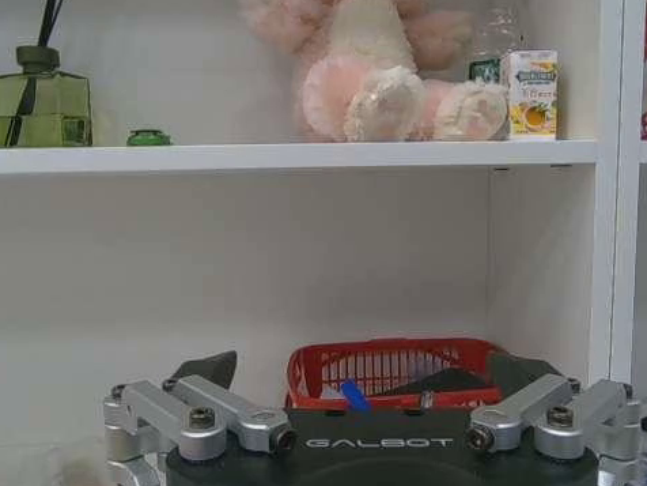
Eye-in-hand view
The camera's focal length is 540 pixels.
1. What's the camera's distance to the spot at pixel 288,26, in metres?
0.485 metres
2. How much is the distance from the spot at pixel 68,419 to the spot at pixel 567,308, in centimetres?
58.9 centimetres
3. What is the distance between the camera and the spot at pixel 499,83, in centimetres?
49.1 centimetres
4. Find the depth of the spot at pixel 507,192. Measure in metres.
0.609 metres
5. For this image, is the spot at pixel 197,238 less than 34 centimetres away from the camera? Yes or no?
no
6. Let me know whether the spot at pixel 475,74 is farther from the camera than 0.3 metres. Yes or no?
yes
